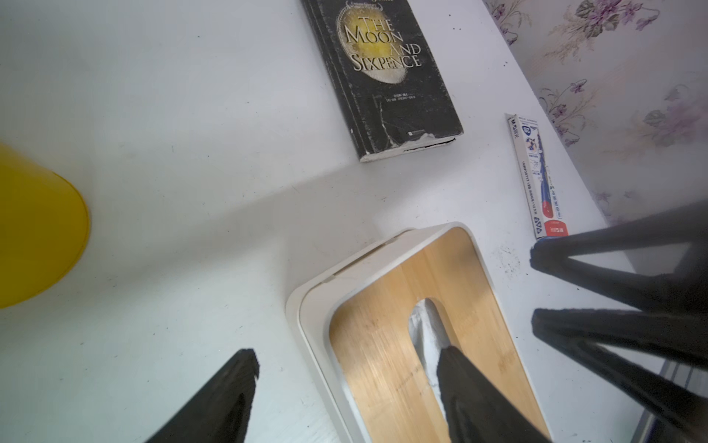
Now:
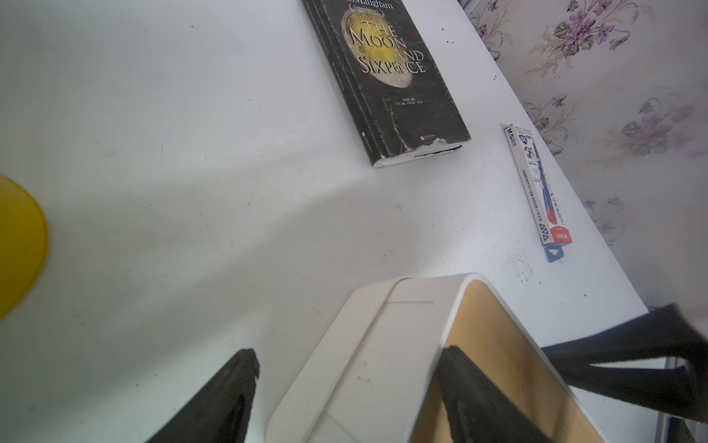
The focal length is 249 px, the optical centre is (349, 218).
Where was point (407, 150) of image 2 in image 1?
[393, 145]
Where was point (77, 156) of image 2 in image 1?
[108, 157]
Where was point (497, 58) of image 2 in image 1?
[514, 40]
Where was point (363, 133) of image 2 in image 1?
[351, 130]
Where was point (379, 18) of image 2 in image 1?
[377, 12]
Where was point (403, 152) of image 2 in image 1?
[388, 148]
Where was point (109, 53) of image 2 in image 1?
[130, 68]
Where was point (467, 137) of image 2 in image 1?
[459, 131]
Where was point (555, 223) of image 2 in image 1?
[551, 216]
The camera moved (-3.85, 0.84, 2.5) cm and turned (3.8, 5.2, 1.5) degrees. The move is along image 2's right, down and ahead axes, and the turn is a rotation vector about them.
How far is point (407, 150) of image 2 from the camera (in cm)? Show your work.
In image 1: (393, 145)
Lens distortion: small
Without the rotation = (393, 145) rotated by (-3.8, -5.2, -1.5) degrees = (368, 163)
Shift in x = 368 - 407 = -39 px
Pixels from centre = 368 - 349 = 19 px
Depth = (focal length * move right - pixels from centre * move ahead) / shift = (249 * (-3.85) - 19 * 2.5) / (-39) = (-958.65 - 47.5) / (-39) = -1006.15 / (-39) = 25.8 cm
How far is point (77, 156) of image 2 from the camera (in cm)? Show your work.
In image 1: (108, 157)
Lens distortion: small
Without the rotation = (108, 157) rotated by (-3.8, -5.2, -1.5) degrees = (62, 176)
Shift in y = 176 - 156 = 20 px
Pixels from centre = 176 - 218 = -42 px
Depth = (focal length * move down - pixels from centre * move ahead) / shift = (249 * 0.84 - (-42) * 2.5) / 20 = (209.16 - (-105)) / 20 = 314.16 / 20 = 15.7 cm
